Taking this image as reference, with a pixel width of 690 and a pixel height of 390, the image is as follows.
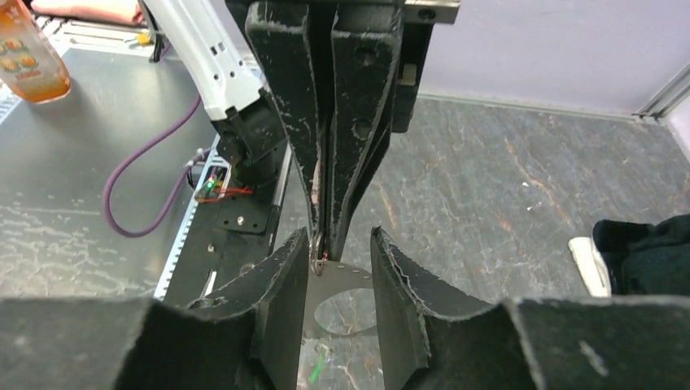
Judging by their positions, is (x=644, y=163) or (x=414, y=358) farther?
(x=644, y=163)

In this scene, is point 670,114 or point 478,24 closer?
point 478,24

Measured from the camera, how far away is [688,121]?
66.7 cm

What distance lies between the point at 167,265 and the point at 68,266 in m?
0.119

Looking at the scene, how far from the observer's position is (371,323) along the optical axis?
0.430 metres

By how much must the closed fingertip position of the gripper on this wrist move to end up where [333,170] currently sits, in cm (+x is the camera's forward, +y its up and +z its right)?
(0.5, 2.8, -0.3)

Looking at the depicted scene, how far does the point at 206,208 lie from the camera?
496mm

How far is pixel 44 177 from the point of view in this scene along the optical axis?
0.506m

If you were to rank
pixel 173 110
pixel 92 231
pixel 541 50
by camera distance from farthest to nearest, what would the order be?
1. pixel 541 50
2. pixel 173 110
3. pixel 92 231

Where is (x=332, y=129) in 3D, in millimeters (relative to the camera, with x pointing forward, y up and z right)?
(145, 27, -4)

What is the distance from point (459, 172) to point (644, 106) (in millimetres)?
495

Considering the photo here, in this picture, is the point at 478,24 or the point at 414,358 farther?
the point at 478,24

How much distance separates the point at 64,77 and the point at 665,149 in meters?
1.062

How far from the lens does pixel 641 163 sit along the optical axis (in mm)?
615

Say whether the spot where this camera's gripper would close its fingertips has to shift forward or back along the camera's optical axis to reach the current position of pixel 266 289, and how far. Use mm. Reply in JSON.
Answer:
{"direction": "back", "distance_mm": 67}

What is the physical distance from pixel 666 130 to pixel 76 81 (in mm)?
1100

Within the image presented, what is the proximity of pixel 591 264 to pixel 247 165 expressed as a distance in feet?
1.576

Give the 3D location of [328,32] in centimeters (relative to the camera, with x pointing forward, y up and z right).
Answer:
(12.1, 5.7, -0.5)

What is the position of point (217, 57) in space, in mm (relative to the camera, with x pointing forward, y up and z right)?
(378, 150, -136)

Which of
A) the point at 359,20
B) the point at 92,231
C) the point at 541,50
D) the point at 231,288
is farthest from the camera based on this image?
the point at 541,50

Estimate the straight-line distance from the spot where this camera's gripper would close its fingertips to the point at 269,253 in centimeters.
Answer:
34.1

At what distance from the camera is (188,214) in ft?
1.606

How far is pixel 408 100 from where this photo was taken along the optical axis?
0.546 feet

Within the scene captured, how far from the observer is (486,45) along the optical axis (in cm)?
65.8

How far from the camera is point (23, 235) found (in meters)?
0.455

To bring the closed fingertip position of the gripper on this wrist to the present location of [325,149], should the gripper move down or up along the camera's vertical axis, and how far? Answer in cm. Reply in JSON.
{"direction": "up", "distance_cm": 3.7}

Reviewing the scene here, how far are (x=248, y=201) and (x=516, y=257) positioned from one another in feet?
1.270
